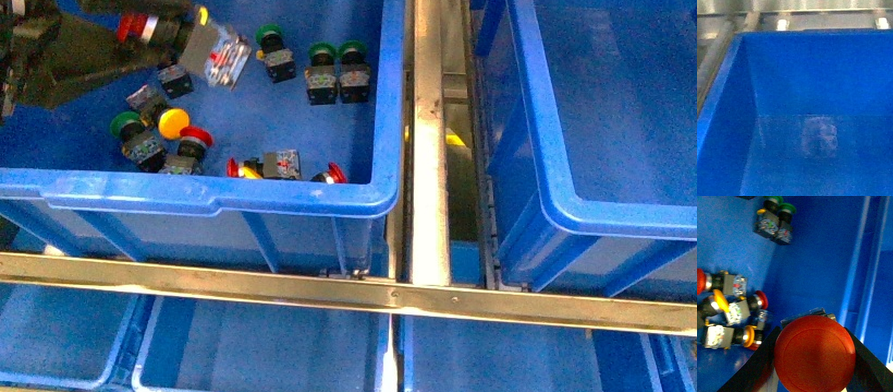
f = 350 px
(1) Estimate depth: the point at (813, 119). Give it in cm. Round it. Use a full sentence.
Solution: Judging by eye, the point at (813, 119) is 73 centimeters from the camera.
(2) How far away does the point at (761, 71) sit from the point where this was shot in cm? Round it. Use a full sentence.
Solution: The distance from the camera to the point at (761, 71) is 70 centimeters.
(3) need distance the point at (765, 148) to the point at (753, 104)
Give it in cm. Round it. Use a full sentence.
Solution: Measured point to point, the point at (765, 148) and the point at (753, 104) are 10 centimeters apart.
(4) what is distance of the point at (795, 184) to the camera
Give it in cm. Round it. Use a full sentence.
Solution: The point at (795, 184) sits 57 centimeters from the camera.
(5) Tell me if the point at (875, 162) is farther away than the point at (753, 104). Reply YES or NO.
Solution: NO
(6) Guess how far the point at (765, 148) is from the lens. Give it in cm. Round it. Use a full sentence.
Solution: The camera sees the point at (765, 148) at a depth of 65 centimeters.
